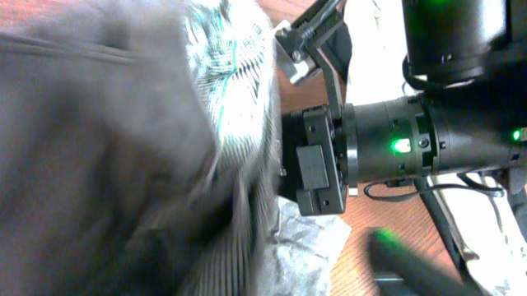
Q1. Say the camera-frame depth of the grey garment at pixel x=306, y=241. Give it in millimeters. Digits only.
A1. 208

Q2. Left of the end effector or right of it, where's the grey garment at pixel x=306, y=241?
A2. right

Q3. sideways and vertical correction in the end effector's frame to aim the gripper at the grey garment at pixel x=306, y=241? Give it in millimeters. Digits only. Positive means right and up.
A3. (33, -84)

